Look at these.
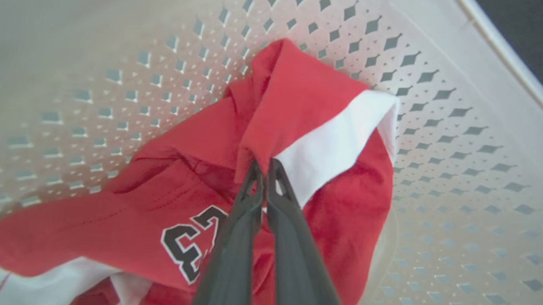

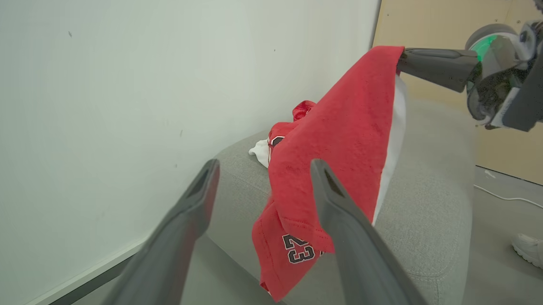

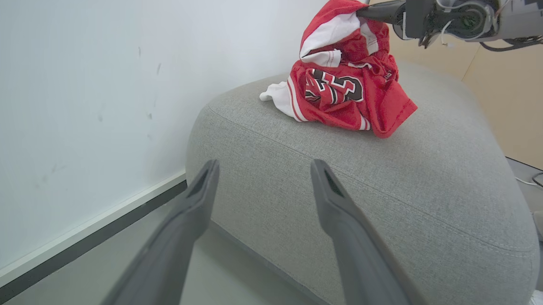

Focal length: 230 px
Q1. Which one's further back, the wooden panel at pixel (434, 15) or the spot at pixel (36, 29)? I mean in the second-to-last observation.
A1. The wooden panel at pixel (434, 15)

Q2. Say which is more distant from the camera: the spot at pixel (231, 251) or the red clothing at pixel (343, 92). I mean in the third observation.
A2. The spot at pixel (231, 251)

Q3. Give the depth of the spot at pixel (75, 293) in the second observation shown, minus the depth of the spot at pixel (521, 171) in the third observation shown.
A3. -663 millimetres

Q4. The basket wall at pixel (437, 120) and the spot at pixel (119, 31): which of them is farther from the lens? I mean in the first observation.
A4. The basket wall at pixel (437, 120)

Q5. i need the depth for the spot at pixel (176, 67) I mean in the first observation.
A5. About 117 millimetres

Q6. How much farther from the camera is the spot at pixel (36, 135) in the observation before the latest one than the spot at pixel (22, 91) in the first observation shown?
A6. 314 millimetres

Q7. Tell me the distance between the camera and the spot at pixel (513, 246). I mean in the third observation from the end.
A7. About 116 millimetres

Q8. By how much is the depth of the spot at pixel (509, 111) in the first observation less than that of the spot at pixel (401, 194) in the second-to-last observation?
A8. 323 millimetres

